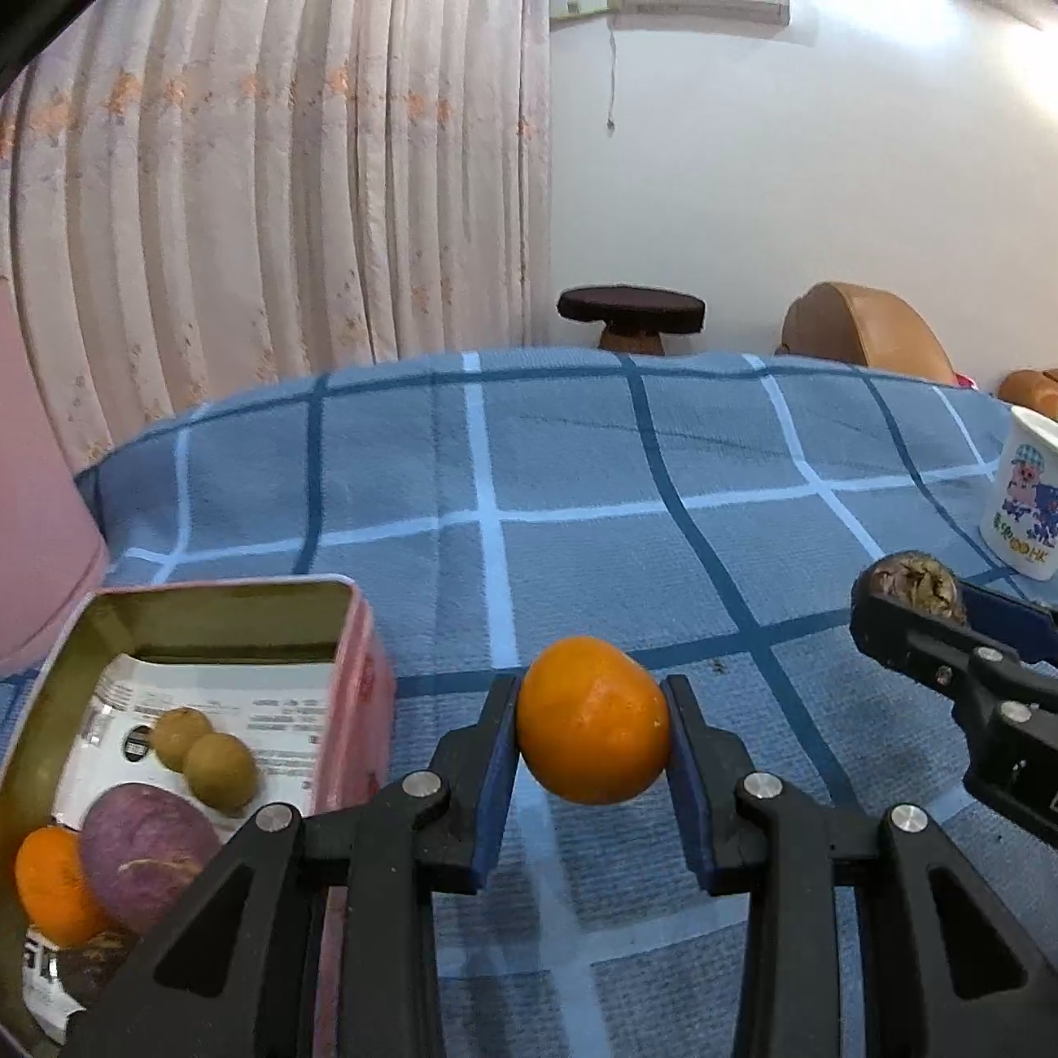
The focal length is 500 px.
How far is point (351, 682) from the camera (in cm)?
13.4
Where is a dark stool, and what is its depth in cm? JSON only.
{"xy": [637, 317], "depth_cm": 181.3}
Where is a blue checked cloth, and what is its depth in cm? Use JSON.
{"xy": [696, 512], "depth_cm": 28.0}
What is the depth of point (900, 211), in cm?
156.7
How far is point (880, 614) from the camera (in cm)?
12.5
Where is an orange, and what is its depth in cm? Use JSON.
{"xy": [592, 714], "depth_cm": 9.7}
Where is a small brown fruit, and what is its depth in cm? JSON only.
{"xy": [221, 773], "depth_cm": 11.8}
